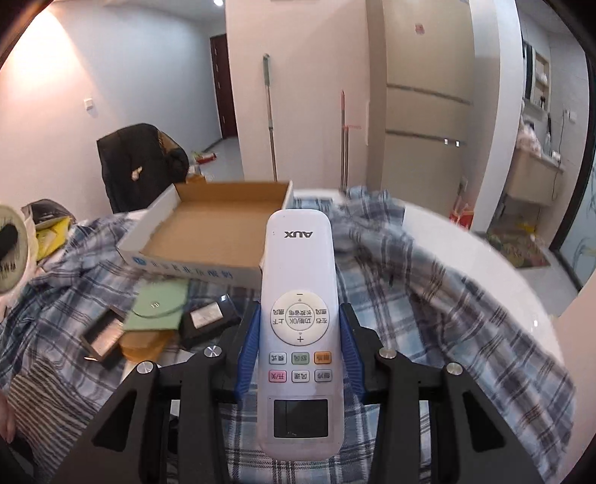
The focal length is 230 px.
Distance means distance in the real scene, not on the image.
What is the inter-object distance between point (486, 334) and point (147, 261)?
1.336 feet

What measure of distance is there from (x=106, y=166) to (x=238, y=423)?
165.0 centimetres

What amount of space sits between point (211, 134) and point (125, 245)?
400.8 centimetres

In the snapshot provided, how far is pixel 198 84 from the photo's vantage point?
2.871m

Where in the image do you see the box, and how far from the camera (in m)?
[219, 227], 0.356 m

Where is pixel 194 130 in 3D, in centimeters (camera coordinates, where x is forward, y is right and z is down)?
(300.1, -157.5, -171.5)

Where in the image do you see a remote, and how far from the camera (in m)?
(298, 318), 0.108 m

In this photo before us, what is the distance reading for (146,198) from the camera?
50.36 inches

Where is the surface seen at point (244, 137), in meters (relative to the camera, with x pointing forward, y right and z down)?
(1.560, -0.389, -0.775)

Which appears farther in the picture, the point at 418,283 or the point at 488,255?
the point at 488,255

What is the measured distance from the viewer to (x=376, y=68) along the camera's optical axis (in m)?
0.993

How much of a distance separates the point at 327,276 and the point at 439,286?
154 mm

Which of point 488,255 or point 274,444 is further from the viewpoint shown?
point 488,255

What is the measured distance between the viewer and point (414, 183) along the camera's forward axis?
46.78 inches

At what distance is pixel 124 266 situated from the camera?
0.301 metres

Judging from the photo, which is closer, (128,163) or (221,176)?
(128,163)

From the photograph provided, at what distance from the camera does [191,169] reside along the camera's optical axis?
7.068 ft

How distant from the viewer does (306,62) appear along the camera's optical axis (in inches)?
47.08

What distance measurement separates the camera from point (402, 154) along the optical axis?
3.591 ft
